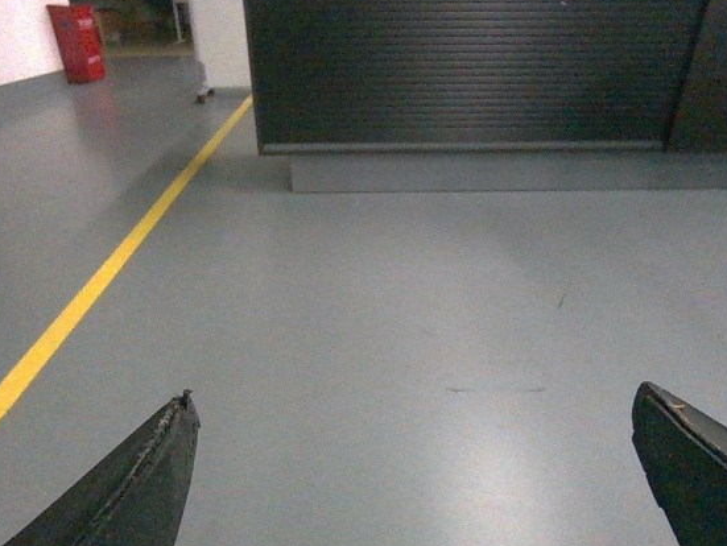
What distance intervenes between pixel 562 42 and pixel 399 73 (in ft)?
1.565

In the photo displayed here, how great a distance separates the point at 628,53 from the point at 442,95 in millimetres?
549

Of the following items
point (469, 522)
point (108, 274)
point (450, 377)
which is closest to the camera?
point (469, 522)

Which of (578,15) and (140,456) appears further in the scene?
(578,15)

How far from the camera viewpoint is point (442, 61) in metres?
1.575

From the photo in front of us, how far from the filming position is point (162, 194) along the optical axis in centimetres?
185.5

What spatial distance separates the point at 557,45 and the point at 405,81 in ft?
1.465

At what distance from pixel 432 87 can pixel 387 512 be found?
1263 millimetres

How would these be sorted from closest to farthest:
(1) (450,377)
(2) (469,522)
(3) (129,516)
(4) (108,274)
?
1. (3) (129,516)
2. (2) (469,522)
3. (1) (450,377)
4. (4) (108,274)

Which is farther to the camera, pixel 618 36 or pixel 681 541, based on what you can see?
pixel 618 36

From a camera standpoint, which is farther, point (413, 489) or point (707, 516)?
point (413, 489)

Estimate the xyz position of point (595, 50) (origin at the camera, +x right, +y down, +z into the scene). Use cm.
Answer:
(67.5, -64.8, 156.3)

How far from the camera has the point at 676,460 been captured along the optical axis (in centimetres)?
8.4

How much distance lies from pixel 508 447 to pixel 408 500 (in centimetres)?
19.1

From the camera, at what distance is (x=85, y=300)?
1.232m

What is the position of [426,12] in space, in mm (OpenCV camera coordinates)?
(178, -734, 1519)

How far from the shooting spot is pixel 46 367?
1012mm

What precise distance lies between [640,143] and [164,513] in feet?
6.212

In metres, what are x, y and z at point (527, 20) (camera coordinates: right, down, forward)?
(0.462, -0.716, 1.526)

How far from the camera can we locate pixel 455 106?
5.354 feet

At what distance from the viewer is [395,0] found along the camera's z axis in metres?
1.507

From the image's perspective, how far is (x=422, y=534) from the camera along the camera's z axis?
69.6 centimetres

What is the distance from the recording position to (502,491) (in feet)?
2.474
